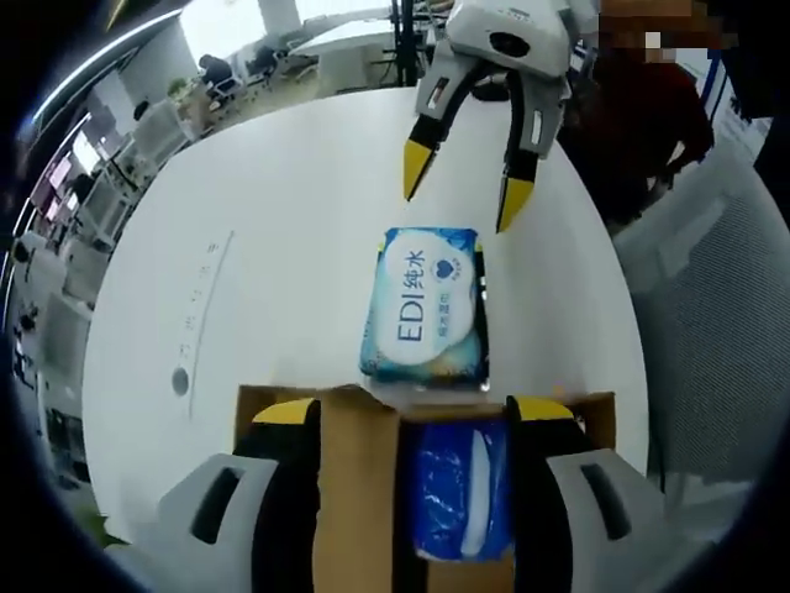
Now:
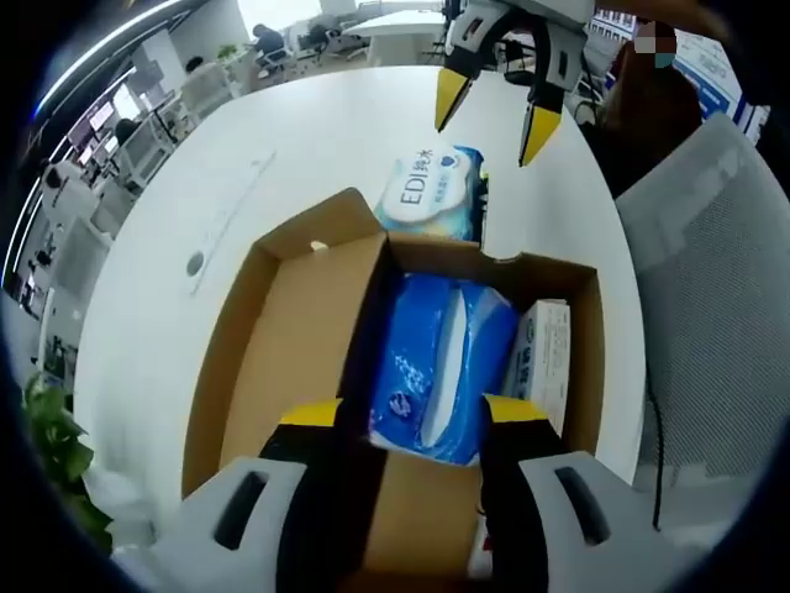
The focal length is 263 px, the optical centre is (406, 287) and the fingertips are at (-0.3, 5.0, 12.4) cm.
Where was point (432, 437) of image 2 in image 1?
[471, 549]
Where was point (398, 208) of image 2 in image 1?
[396, 347]
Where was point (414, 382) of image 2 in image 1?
[449, 518]
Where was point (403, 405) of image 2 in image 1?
[443, 533]
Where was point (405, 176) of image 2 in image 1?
[396, 297]
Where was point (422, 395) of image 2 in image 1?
[459, 526]
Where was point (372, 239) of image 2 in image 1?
[386, 422]
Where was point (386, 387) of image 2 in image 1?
[426, 522]
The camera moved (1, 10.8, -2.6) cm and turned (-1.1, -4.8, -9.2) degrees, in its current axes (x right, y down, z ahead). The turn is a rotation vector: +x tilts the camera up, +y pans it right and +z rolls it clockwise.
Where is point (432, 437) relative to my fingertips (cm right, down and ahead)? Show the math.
Same point in image 1: (471, 549)
Lens distortion: too large to triangulate
Depth ≈ 14.3 cm
Right of the camera ≈ 1.6 cm
Down from the camera ≈ 9.3 cm
Offset = (right, down, depth) − fingertips = (1.6, 9.3, 14.3) − (-0.3, 5.0, 12.4) = (1.9, 4.3, 1.9) cm
Would the fingertips close on that exact spot? no
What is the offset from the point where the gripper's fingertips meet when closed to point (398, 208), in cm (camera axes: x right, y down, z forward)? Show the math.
Same point in image 1: (396, 347)
Lens distortion: small
With the camera's turn undone = (396, 347) rotated by (1.1, 4.8, 9.2) degrees = (409, 341)
Shift in y = 341 − 208 = 133 px
Pixels from centre = 341 − 287 = 54 px
Depth = (focal length × move down − pixels from centre × move ahead) / shift = (263 × 10.8 − 54 × (-2.6)) / 133 = (2840.4 − (-140.4)) / 133 = 2980.8 / 133 = 22.4 cm
Right of the camera ≈ -0.8 cm
Down from the camera ≈ -6.9 cm
Offset = (right, down, depth) − fingertips = (-0.8, -6.9, 22.4) − (-0.3, 5.0, 12.4) = (-0.5, -11.9, 10.0) cm
Would the fingertips close on that exact spot? no
